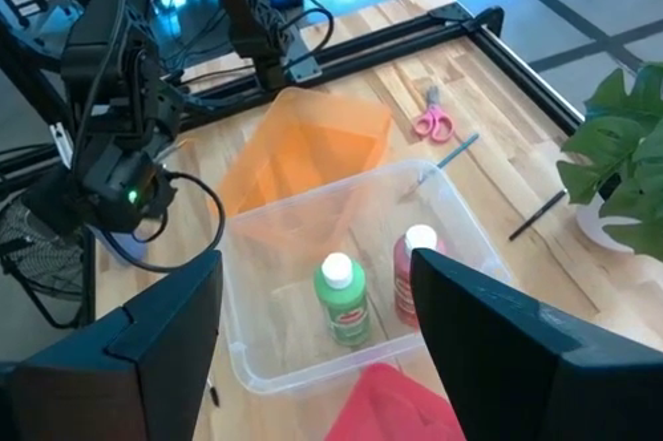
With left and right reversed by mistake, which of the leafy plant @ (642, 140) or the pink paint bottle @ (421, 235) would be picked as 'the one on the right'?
the pink paint bottle
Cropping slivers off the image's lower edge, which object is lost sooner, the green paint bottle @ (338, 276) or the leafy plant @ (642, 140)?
the green paint bottle
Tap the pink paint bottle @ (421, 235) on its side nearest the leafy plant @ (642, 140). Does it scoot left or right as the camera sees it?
left
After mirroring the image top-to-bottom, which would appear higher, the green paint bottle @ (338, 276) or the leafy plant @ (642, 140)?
the green paint bottle
